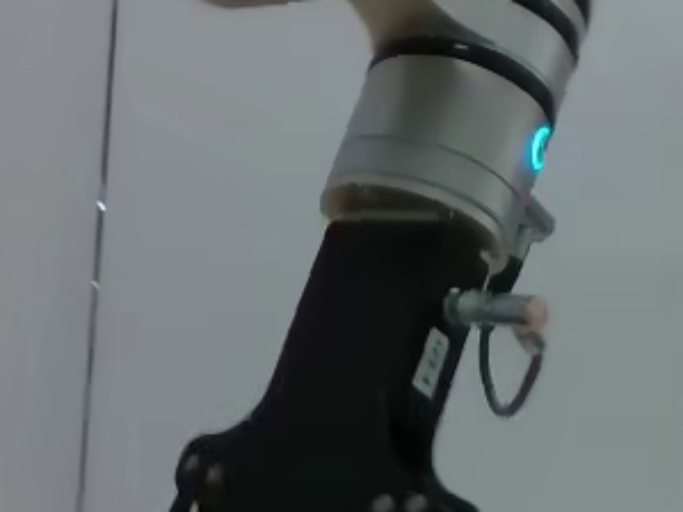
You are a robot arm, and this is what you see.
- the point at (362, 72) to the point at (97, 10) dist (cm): 19
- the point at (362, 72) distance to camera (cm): 92
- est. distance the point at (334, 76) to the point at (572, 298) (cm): 21
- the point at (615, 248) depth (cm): 87
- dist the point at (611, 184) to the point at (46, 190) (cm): 36
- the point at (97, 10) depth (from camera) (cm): 96
